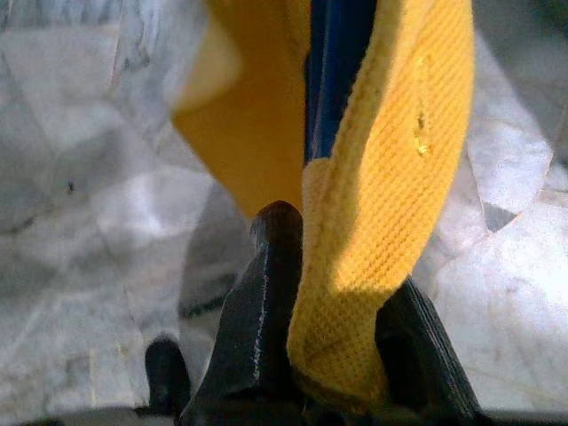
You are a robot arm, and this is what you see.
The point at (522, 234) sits 25.2 in from the camera.
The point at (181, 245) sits 27.6 in from the camera.
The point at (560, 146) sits 26.1 in from the camera.
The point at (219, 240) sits 27.4 in from the camera.
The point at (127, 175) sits 29.6 in from the camera.
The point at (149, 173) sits 29.3 in from the camera.
